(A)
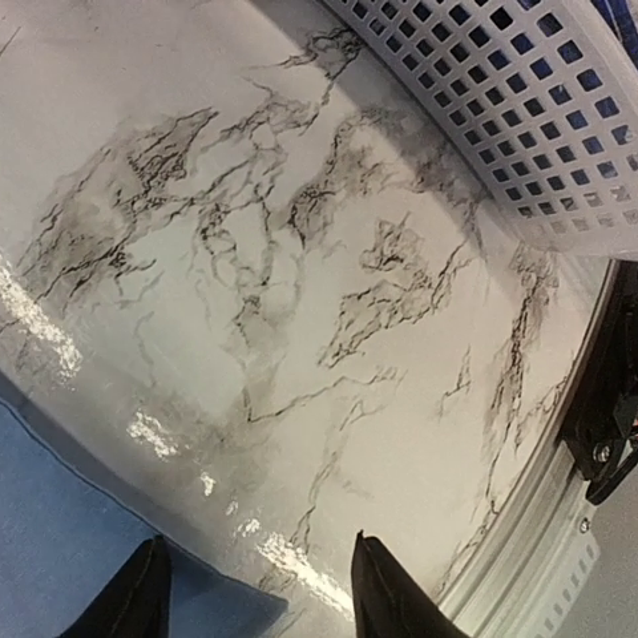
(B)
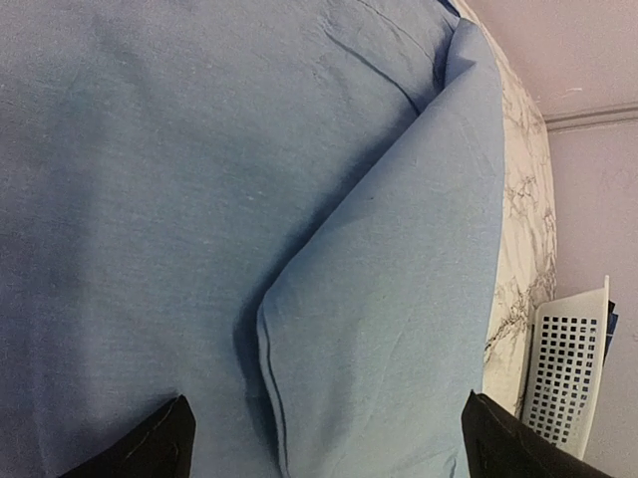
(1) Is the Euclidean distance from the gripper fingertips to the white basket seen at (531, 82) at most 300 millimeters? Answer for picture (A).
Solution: Yes.
